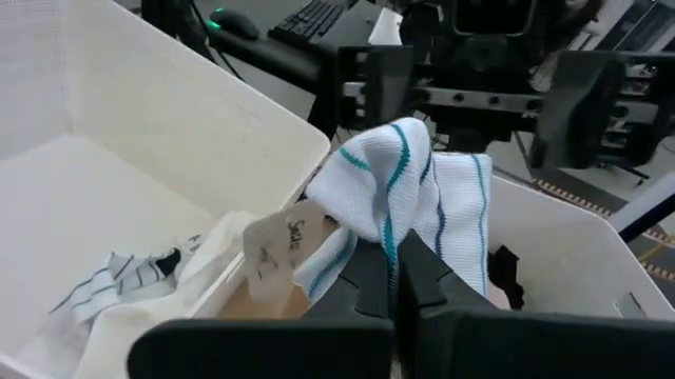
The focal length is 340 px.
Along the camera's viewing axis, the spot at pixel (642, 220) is 71 in out.
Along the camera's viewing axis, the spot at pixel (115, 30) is 15 in out.
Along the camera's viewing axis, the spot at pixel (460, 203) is 5 in out.
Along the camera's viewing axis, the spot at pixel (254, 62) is 32 in out.
